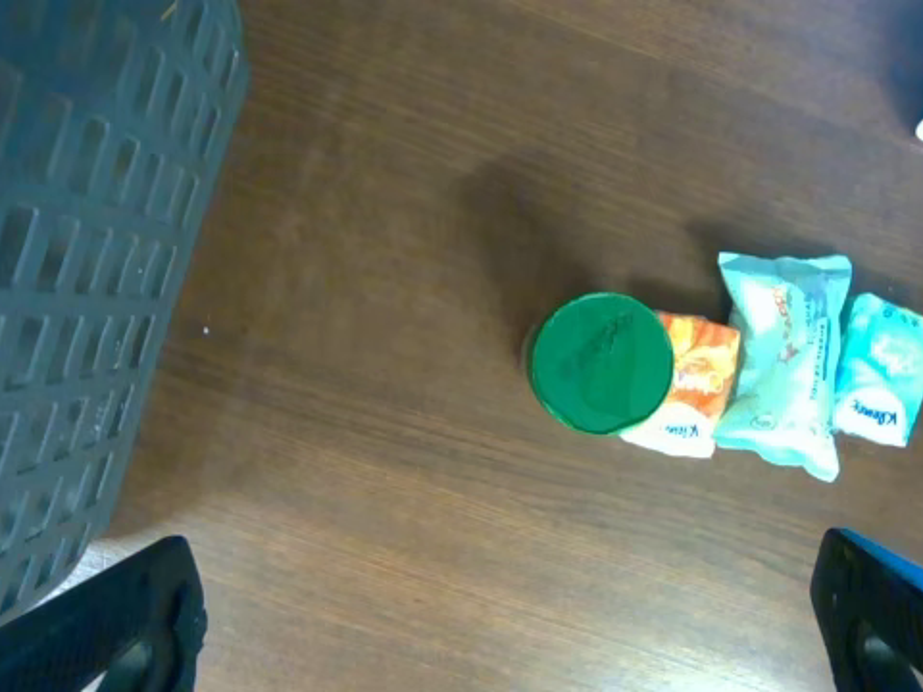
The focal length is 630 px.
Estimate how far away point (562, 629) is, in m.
0.369
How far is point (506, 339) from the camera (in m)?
0.366
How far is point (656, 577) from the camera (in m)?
0.371
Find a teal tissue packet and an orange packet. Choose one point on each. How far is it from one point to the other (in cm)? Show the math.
Teal tissue packet: pixel (897, 339), depth ≈ 34.3 cm
Orange packet: pixel (673, 433), depth ≈ 33.9 cm
Offset in the image plane ≈ 13.5 cm
Depth offset = 34.3 - 33.9 = 0.4 cm
Straight-line distance = √(offset in the image plane² + depth offset²) = √(13.5² + 0.4²) = 13.5 cm
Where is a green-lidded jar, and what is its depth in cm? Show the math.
Location: (597, 352)
Opposite edges: (552, 413), (653, 312)
Apparent size = √((653 - 552)² + (413 - 312)²) = 143 px
Real size ≈ 6.5 cm
Depth = focal length × real size / apparent size = 630 × 6.5 / 143 = 28.6 cm
